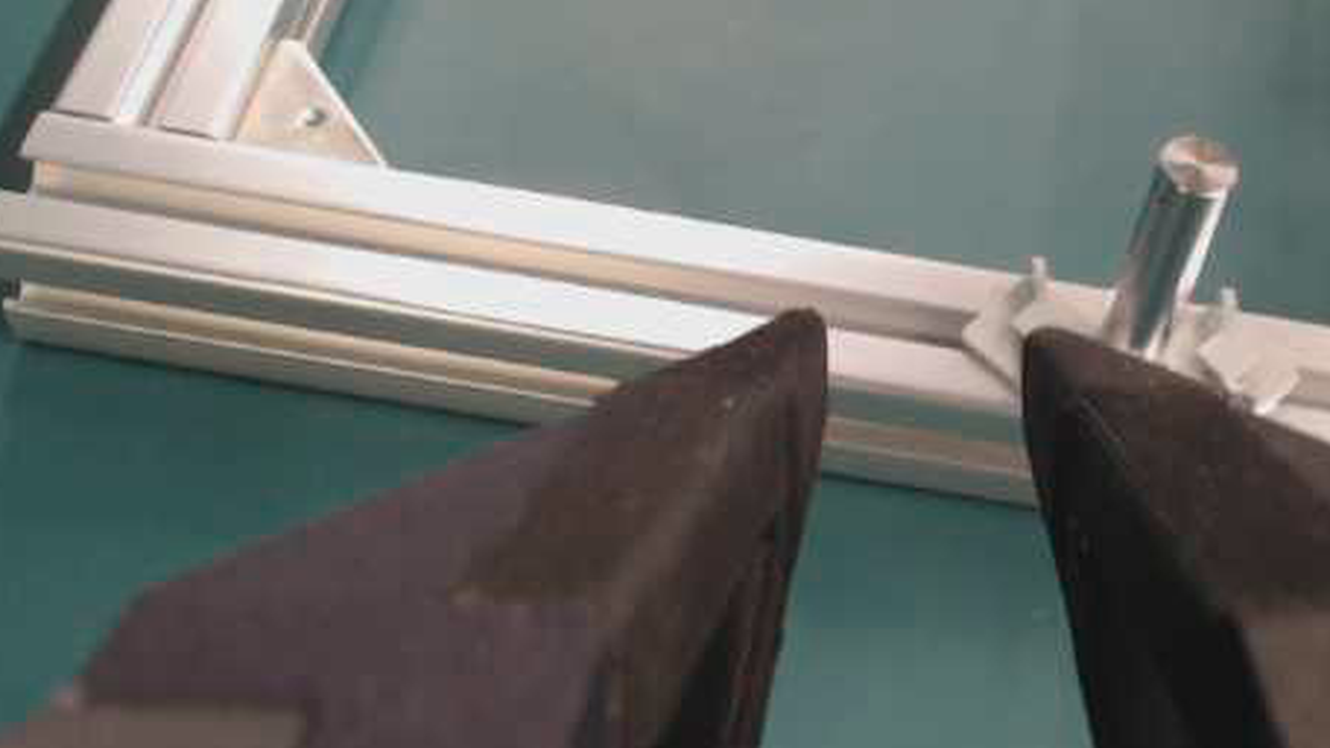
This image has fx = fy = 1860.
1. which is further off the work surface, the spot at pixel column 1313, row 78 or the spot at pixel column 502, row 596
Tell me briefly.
The spot at pixel column 502, row 596 is higher.
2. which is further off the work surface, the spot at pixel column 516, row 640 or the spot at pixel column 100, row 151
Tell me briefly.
It's the spot at pixel column 516, row 640.
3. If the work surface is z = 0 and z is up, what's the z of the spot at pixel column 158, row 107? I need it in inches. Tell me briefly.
It's 0.8 inches up.
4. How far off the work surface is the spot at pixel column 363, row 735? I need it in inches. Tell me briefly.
Its height is 9.2 inches.
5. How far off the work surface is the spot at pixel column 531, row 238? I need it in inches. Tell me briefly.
Its height is 1.1 inches.
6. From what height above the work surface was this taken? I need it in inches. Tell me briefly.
It's 11.5 inches up.
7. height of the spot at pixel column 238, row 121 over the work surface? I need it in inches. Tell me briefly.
It's 0.8 inches up.
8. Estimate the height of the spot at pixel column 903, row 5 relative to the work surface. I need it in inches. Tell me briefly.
It's 0.0 inches up.
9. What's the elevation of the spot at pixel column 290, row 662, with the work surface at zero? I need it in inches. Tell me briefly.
It's 9.1 inches up.
